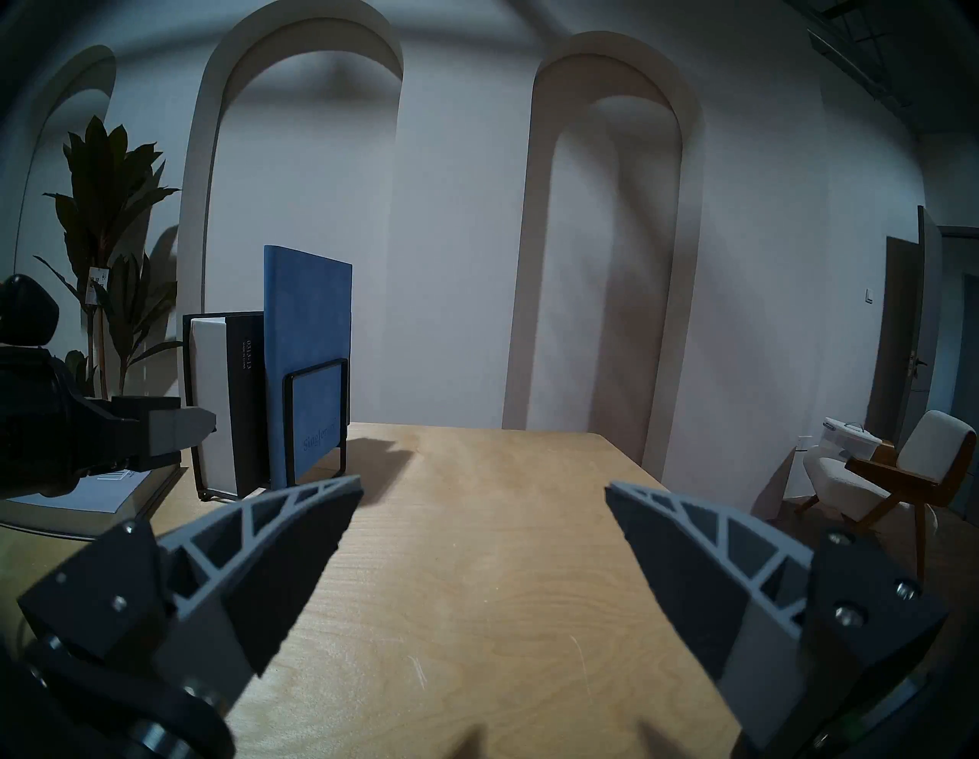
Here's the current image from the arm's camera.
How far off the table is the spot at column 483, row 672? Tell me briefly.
It's 0.000 m up.
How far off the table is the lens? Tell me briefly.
It's 0.210 m up.
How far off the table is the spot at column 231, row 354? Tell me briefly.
It's 0.163 m up.
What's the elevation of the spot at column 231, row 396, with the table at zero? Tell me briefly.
Its height is 0.131 m.
